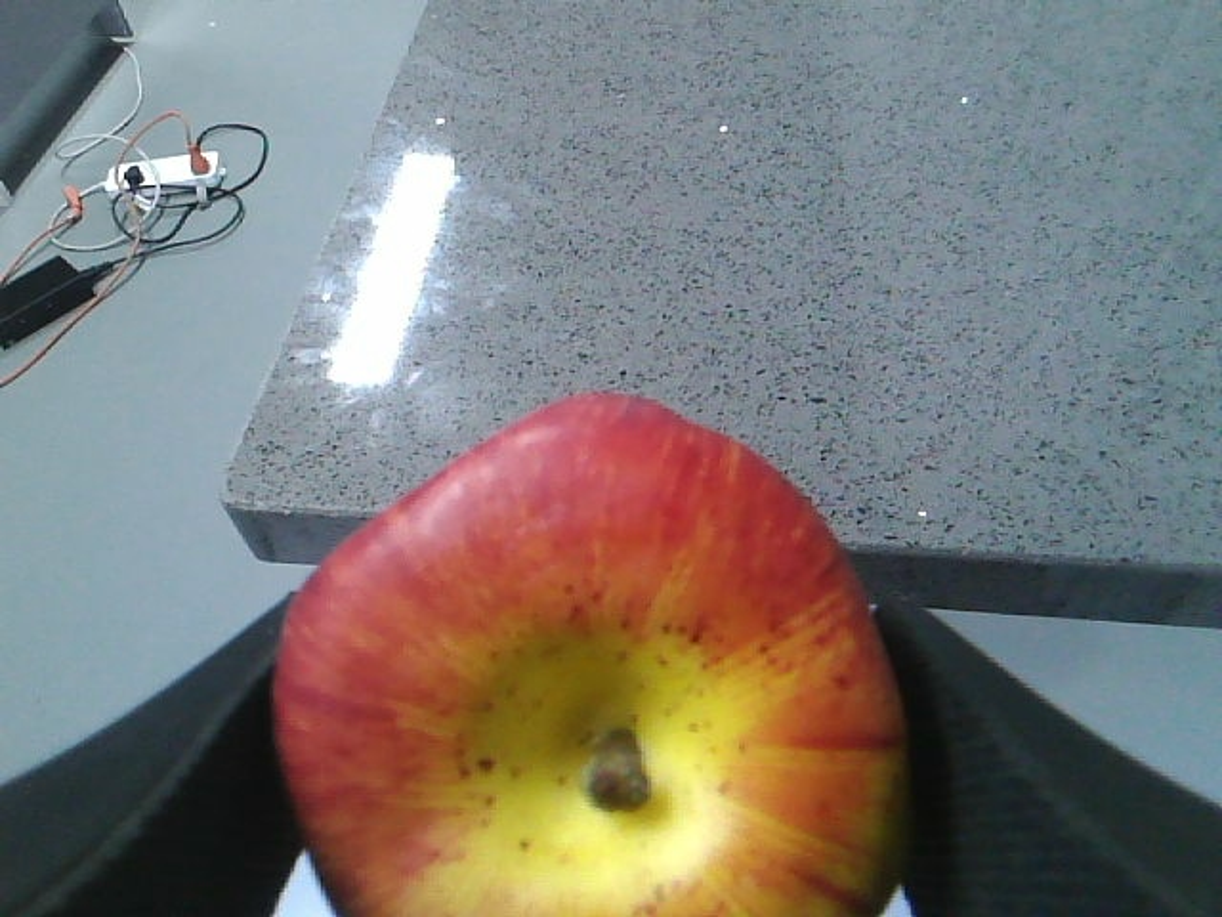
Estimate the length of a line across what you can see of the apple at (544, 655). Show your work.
True size ≈ 6.0 cm
Edges: (279, 655), (884, 655)
Size in the image = 884 - 279 = 605 px
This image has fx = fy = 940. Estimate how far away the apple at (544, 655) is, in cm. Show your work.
Distance = focal length · true size / size in the image = 940 · 6.0 / 605 = 9.3 cm
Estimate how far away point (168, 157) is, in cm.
196.4
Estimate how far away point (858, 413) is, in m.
0.361
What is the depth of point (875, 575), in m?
0.333
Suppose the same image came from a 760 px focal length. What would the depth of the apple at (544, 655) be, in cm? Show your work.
Distance = focal length · true size / size in the image = 760 · 6.0 / 605 = 7.5 cm
